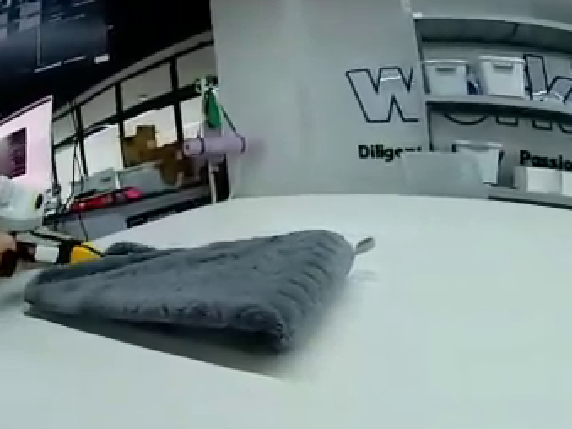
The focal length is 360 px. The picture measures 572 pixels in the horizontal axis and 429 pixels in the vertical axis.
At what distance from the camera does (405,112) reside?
2.601 metres

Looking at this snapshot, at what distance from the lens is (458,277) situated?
35.4 cm

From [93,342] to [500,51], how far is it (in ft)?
9.638

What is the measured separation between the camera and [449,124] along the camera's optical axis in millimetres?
2458

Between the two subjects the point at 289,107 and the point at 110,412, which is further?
the point at 289,107

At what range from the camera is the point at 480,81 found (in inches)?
74.77

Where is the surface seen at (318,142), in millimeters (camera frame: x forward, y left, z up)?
(2905, -263, 599)

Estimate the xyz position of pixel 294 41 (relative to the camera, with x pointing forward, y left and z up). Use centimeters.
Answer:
(275.5, -8.6, 147.3)

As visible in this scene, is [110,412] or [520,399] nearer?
[520,399]

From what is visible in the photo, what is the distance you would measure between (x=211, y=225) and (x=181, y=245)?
19.8 cm

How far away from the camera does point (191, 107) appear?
156.93 inches

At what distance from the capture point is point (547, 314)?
0.246m

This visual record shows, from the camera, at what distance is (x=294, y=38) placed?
2.747m

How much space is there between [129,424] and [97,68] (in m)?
0.776

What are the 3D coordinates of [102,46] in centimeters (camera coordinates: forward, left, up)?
(66.0, 39.0, 40.1)

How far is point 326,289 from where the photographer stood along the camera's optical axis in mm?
272

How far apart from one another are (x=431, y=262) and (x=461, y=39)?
8.350 feet

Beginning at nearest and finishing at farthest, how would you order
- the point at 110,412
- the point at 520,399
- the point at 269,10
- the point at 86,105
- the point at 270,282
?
the point at 520,399 < the point at 110,412 < the point at 270,282 < the point at 269,10 < the point at 86,105

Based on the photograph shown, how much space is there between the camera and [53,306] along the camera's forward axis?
32.3cm

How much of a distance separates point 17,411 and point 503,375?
32.7cm

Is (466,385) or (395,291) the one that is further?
(395,291)

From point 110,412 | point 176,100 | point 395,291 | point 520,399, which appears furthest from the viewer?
point 176,100

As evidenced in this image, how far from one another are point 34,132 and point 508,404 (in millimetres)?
911
